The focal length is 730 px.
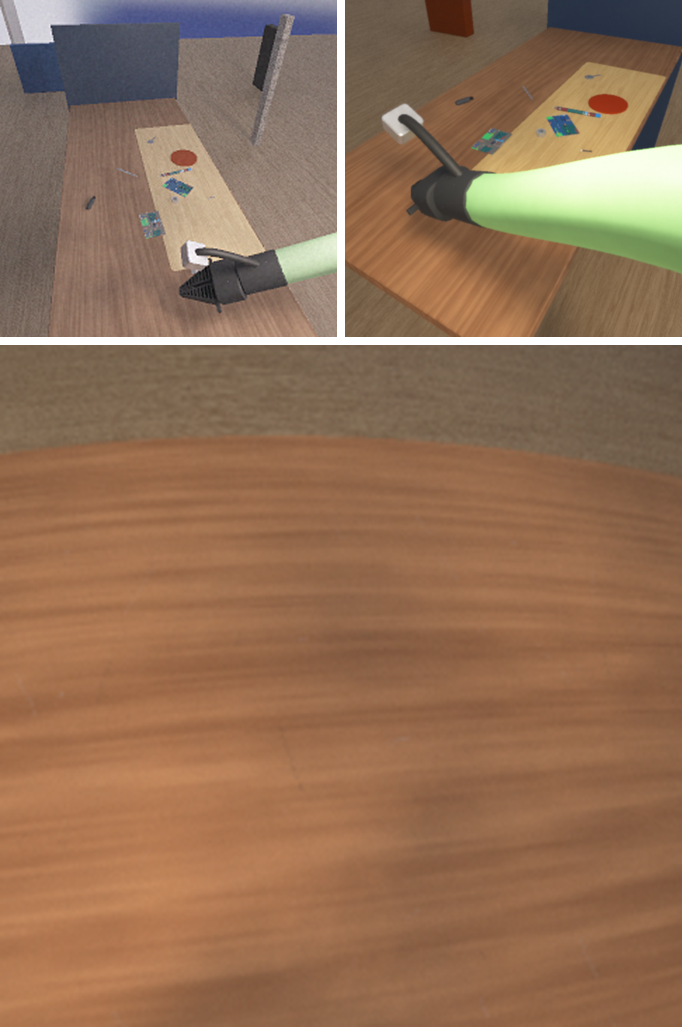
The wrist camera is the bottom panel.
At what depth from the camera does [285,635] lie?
0.229 meters

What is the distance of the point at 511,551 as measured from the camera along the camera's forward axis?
281 mm

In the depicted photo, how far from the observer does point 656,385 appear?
213.2 cm

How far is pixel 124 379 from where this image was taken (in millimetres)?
1532

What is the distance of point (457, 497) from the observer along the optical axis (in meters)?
0.297

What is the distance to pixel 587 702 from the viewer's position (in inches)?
9.38

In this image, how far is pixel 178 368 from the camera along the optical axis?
1.595 metres

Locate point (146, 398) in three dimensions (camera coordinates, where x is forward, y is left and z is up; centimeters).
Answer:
(148.7, 39.8, 64.3)

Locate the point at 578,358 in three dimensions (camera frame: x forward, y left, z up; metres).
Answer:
(2.097, -0.743, 1.052)

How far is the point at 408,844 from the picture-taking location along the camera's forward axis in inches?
7.53

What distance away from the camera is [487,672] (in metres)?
0.237
